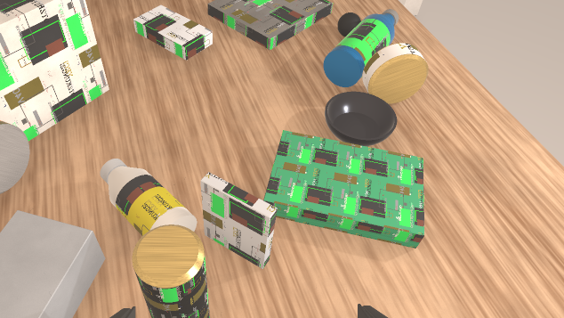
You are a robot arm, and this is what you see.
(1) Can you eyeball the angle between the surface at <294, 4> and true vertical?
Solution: About 90 degrees
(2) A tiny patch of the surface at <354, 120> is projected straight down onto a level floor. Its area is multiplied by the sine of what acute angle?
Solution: About 90 degrees
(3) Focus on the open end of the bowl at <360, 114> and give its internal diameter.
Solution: About 9 centimeters
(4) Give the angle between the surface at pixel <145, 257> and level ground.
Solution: About 0 degrees
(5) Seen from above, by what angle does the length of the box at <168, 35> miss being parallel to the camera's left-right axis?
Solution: About 36 degrees
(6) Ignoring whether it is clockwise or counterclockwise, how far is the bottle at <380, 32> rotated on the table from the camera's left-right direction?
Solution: About 58 degrees
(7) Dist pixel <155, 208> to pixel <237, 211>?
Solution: About 9 centimeters
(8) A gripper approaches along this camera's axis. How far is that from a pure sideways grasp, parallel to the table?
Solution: About 47 degrees
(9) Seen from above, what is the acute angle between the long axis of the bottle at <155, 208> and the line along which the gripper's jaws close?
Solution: About 47 degrees
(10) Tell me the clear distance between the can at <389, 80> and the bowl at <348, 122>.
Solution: About 1 centimeter
